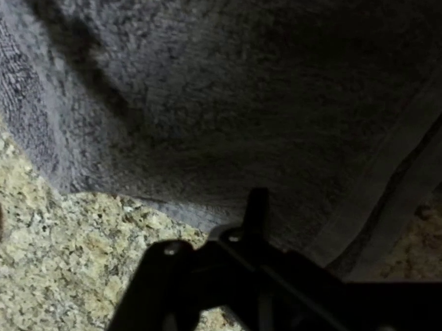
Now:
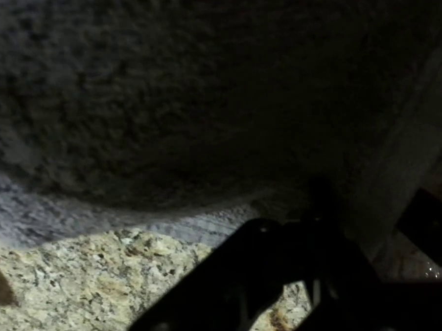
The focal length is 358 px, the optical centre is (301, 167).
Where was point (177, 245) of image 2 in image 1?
[168, 223]
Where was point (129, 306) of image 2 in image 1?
[104, 264]
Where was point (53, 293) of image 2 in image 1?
[40, 237]
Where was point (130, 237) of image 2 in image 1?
[132, 207]
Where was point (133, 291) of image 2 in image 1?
[114, 252]
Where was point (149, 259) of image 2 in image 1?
[140, 228]
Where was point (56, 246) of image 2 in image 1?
[64, 198]
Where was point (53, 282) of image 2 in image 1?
[45, 228]
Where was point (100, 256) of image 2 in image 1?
[99, 216]
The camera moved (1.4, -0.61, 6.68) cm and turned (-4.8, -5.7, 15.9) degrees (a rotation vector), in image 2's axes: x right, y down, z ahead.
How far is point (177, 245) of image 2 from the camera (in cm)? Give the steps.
In image 1: (168, 223)
Lens distortion: small
Without the rotation = (168, 223) rotated by (4.8, 5.7, -15.9) degrees = (224, 220)
Parallax in x = 224 - 177 = 47 px
Pixels from centre = 224 - 301 = -77 px
Depth = (focal length * move right - pixels from centre * move ahead) / parallax = (358 * 1.4 - (-77) * 6.68) / 47 = (501.2 - (-514.36)) / 47 = 1015.56 / 47 = 21.6 cm
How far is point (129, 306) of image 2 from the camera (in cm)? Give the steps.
In image 1: (104, 264)
Lens distortion: small
Without the rotation = (104, 264) rotated by (4.8, 5.7, -15.9) degrees = (179, 271)
Parallax in x = 179 - 129 = 50 px
Pixels from centre = 179 - 301 = -122 px
Depth = (focal length * move right - pixels from centre * move ahead) / parallax = (358 * 1.4 - (-122) * 6.68) / 50 = (501.2 - (-814.96)) / 50 = 1316.16 / 50 = 26.3 cm
